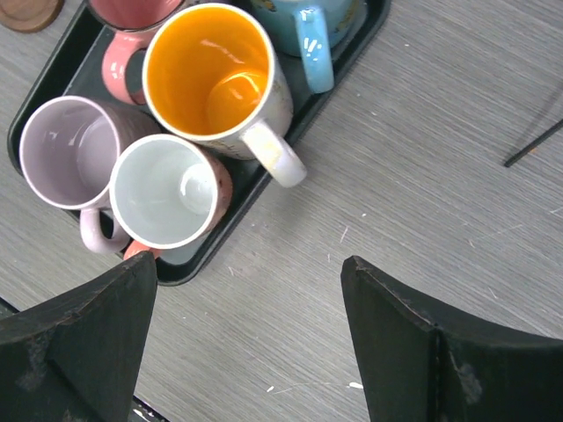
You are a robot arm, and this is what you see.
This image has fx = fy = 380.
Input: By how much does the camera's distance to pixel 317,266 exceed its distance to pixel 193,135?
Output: 123 millimetres
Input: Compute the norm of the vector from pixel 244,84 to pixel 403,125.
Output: 147 millimetres
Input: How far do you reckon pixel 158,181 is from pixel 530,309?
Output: 343 millimetres
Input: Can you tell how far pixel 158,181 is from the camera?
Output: 324 millimetres
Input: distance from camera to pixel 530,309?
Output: 344 millimetres
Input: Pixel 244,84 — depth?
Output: 348 millimetres
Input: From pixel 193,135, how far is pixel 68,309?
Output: 171 millimetres
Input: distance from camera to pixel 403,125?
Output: 346 millimetres
